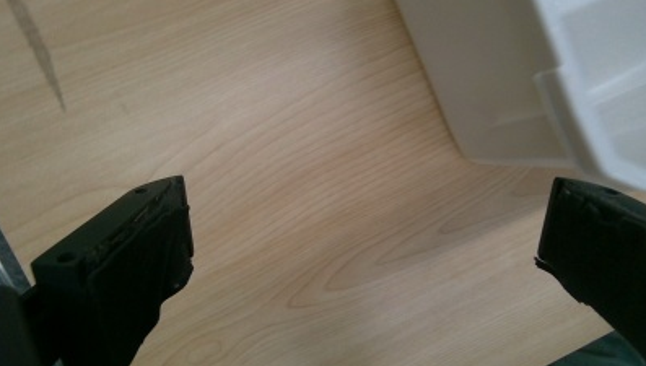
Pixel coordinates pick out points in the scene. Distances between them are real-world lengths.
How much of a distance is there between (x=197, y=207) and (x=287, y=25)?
0.135 metres

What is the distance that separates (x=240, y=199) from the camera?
0.771 ft

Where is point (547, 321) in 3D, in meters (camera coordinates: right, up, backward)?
(0.163, -0.101, -0.252)

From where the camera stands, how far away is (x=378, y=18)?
23.6cm

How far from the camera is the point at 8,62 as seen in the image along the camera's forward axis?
22.4 cm

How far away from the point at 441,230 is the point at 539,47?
0.481 feet

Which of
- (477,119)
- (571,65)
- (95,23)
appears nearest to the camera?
(571,65)

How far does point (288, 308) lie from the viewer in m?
0.240

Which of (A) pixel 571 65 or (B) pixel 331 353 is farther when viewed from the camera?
(B) pixel 331 353

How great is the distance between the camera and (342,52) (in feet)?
0.773

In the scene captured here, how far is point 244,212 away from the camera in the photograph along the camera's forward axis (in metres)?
0.236

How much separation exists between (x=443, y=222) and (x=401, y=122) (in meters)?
0.075

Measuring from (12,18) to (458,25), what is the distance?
0.882 ft

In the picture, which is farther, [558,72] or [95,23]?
[95,23]

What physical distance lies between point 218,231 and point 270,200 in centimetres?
4.0

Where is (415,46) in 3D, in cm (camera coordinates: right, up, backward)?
(6.2, 9.1, -23.2)

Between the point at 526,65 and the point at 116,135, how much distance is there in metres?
0.234

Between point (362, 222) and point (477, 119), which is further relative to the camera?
point (362, 222)

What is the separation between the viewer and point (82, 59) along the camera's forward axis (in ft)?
0.743

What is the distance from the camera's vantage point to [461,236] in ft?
0.806

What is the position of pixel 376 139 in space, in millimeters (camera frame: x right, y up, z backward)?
(37, 30, -239)

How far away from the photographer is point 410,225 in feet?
0.797

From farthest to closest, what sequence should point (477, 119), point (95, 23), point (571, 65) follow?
1. point (95, 23)
2. point (477, 119)
3. point (571, 65)
